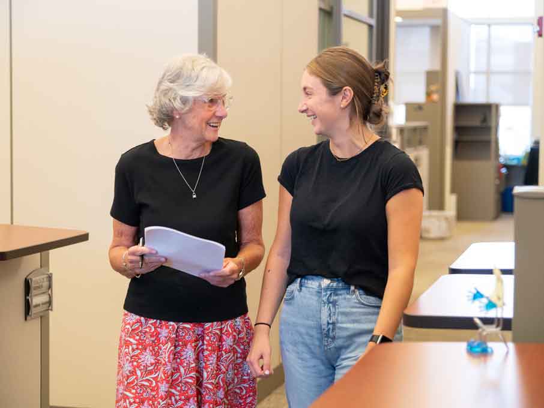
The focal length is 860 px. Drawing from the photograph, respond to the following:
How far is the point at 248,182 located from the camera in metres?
2.44

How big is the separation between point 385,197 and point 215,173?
1.71 ft

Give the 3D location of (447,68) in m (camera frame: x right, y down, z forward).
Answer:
(2.70, -2.10, 13.23)

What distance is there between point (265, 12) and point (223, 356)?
219cm

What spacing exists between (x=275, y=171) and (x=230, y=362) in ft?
6.59

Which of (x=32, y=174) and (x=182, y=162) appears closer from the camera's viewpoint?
(x=182, y=162)

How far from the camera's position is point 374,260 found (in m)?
2.15

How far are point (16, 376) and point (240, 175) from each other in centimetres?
98

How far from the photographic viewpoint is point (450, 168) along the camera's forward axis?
13570 millimetres

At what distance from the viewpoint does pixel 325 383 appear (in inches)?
84.6

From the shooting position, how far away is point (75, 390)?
3881mm

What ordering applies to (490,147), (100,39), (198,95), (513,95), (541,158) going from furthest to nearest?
(513,95), (490,147), (541,158), (100,39), (198,95)

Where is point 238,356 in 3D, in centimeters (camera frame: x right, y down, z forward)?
(-9, 43, 242)

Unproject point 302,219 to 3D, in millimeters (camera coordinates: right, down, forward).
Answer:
(77, 41, 2186)

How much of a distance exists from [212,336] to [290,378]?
0.29m

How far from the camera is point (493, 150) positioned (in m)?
13.6

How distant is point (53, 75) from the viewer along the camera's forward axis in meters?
3.78

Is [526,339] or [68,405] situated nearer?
[526,339]

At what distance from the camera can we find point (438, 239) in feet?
36.9

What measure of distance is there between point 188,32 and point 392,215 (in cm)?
176

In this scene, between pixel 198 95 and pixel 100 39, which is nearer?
pixel 198 95

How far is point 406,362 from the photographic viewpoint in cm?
167

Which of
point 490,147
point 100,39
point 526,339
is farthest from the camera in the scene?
point 490,147
